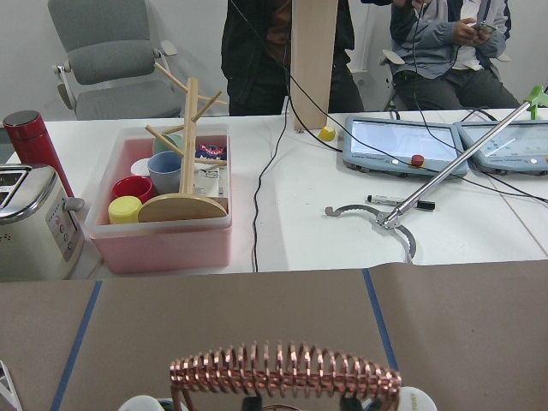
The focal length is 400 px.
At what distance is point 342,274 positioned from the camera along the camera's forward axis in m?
0.602

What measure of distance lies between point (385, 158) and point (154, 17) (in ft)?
5.507

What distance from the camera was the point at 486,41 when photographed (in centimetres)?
181.2

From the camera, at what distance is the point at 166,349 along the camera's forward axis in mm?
508

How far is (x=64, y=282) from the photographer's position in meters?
0.588

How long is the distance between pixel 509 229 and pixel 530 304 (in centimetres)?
30.8

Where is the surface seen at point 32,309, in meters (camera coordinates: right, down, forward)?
(-0.336, 0.142, 0.553)

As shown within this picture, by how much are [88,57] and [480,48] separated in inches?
74.84

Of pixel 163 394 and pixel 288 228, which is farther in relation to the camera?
pixel 288 228

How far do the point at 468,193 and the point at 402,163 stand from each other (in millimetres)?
162

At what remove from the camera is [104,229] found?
0.650 m

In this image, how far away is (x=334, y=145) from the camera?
3.496ft

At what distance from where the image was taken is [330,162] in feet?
3.314

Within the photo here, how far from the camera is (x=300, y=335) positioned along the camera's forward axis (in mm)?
524

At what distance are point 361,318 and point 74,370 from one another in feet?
1.215

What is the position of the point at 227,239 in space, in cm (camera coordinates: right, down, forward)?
(-8.2, 5.5, 69.4)

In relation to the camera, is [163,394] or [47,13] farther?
[47,13]

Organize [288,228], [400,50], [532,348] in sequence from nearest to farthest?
[532,348]
[288,228]
[400,50]

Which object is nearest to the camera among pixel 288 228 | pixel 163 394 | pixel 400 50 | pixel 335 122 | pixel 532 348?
pixel 163 394

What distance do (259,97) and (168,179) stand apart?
2.277 feet

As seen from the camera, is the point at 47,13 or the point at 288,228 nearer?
the point at 288,228

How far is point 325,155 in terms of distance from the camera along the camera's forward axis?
3.391 ft

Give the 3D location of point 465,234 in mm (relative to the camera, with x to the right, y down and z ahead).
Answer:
(391, 54, 815)
